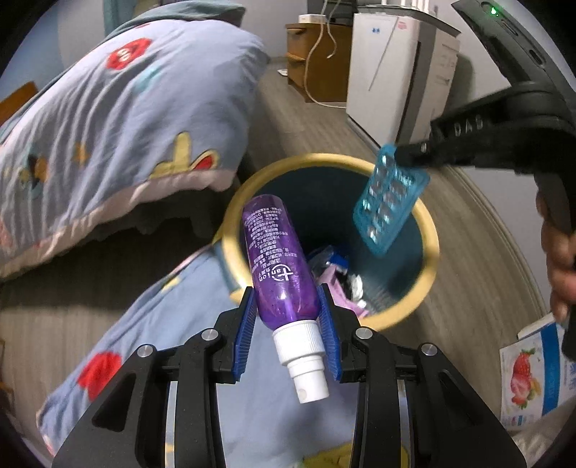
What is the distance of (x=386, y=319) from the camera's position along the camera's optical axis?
17.8 centimetres

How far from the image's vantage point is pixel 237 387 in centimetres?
17.0

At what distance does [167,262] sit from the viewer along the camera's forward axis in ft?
1.685

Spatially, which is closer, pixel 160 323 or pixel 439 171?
pixel 160 323

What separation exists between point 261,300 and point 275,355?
0.377 ft

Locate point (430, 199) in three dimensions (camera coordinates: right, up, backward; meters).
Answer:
(0.492, 0.132, -0.644)

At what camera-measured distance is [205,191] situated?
34.6 cm

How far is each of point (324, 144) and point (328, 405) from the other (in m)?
0.854

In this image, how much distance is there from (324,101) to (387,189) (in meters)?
1.193

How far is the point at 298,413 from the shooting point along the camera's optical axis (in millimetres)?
156

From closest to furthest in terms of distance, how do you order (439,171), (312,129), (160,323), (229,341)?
(229,341) → (160,323) → (439,171) → (312,129)

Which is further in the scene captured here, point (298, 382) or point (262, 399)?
point (262, 399)

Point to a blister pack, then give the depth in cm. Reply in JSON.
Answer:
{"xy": [391, 200], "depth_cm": 18.6}

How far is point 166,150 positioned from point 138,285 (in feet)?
1.498

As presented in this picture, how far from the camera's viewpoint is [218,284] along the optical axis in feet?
0.745

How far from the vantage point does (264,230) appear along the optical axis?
12.7 cm

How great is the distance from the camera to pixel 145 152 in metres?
0.183

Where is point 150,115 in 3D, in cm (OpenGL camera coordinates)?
(-14.0, 12.4, -16.8)
